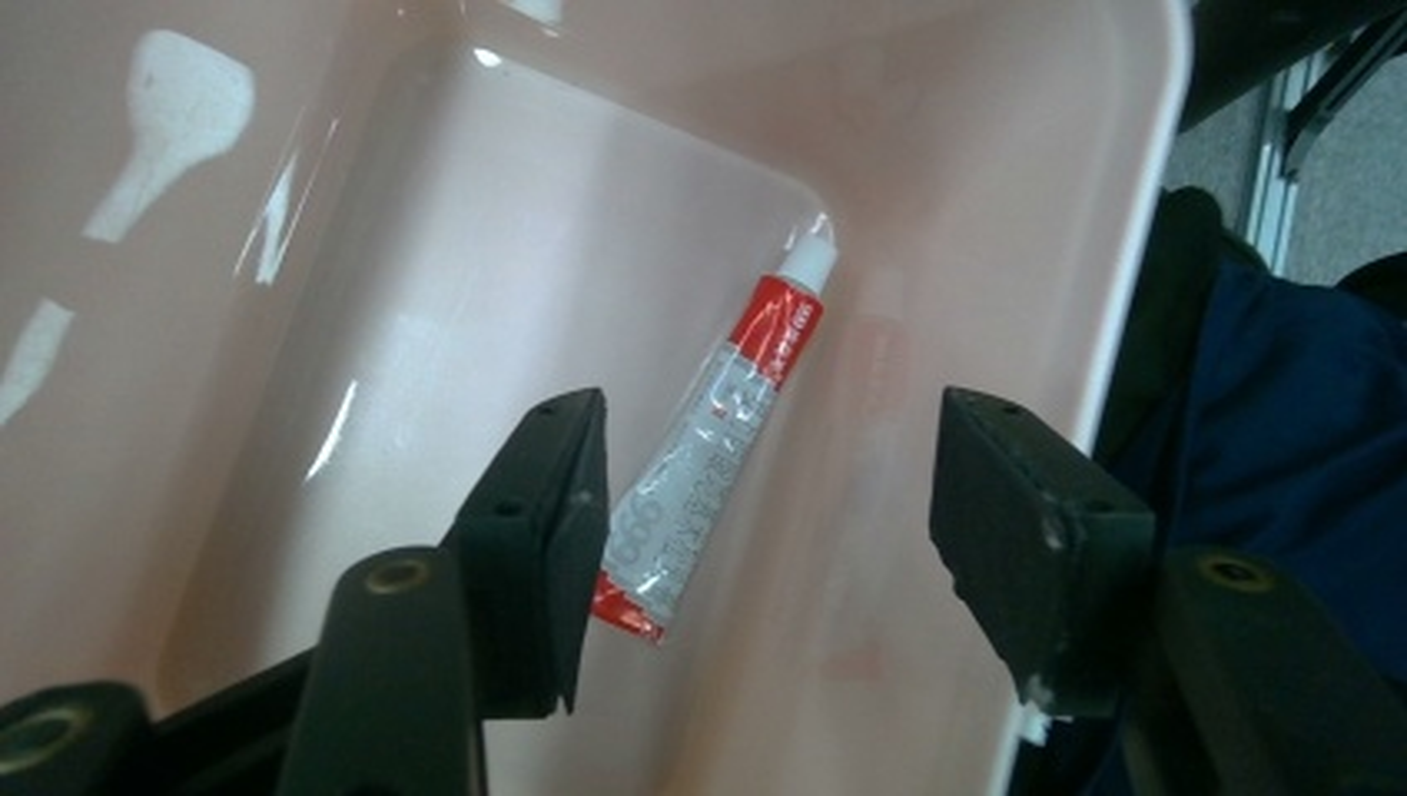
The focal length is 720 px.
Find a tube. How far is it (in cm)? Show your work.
Position in the image: (671, 505)
Endpoints: (614, 625), (805, 235)
Size in pixels = sqrt((805 - 614)**2 + (625 - 235)**2) = 434 px
True size ~ 13.0 cm
Depth = focal length * true size / size in pixels = 720 * 13.0 / 434 = 21.6 cm
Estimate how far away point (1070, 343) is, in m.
0.116
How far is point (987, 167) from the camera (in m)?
0.153
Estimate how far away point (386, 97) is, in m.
0.201
